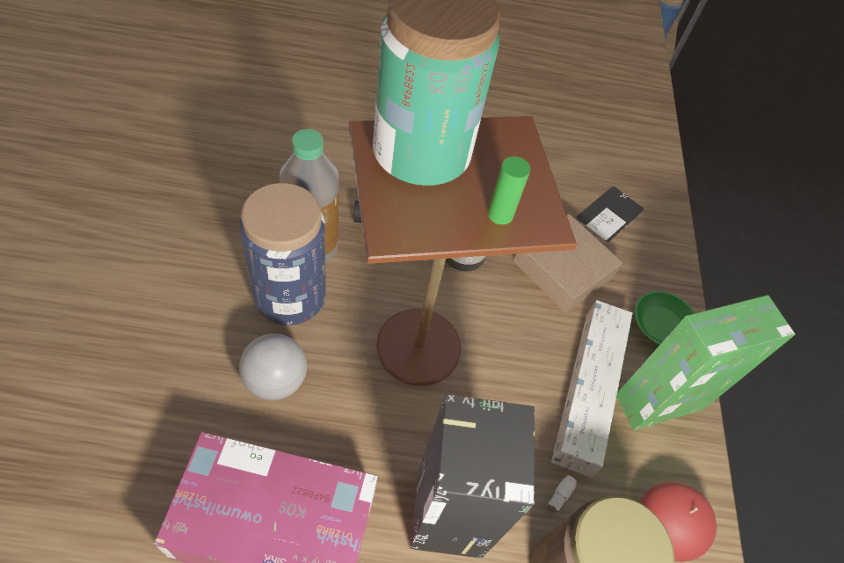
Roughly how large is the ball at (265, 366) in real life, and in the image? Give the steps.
True size ≈ 6.4 cm
Endpoints: (239, 366), (306, 366)
Size in pixels = 306 - 239 = 67 px
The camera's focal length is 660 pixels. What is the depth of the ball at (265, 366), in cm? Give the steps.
Depth = focal length · true size / size in pixels = 660 · 6.4 / 67 = 63.0 cm
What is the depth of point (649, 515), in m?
0.522
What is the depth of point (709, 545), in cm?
60.2
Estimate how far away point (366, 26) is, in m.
1.034
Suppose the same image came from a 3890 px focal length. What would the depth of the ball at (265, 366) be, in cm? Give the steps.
Depth = focal length · true size / size in pixels = 3890 · 6.4 / 67 = 371.6 cm
